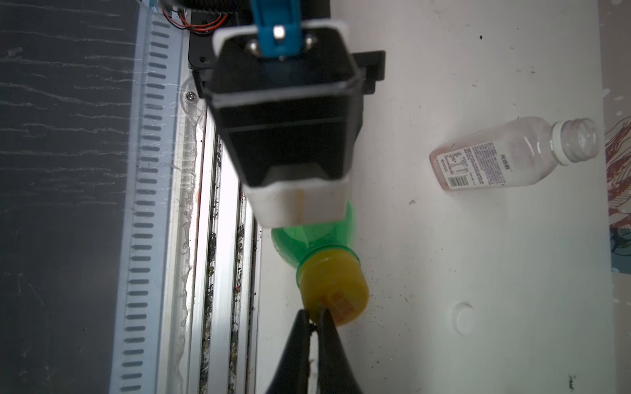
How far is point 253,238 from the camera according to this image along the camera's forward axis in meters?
0.268

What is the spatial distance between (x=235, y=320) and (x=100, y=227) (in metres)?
0.168

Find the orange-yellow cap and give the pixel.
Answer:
(333, 290)

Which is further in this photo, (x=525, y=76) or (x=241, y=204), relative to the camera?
(x=525, y=76)

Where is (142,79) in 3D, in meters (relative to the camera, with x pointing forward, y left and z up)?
(0.238, 0.185, 0.116)

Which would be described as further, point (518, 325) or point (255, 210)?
point (518, 325)

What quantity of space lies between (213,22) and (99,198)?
0.699 ft

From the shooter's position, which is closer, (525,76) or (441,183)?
(441,183)

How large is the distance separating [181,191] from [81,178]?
0.089 m

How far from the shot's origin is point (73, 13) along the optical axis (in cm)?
22.3

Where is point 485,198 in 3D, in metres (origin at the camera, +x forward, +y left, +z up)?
(0.368, -0.286, -0.006)

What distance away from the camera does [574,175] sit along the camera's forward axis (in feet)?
1.430

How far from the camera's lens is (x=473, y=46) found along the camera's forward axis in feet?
1.235

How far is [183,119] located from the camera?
9.79 inches

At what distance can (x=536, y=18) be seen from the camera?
42.6 cm

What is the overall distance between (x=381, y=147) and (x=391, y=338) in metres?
0.250

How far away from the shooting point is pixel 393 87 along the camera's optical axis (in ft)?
1.078

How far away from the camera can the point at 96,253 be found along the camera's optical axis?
8.70 inches
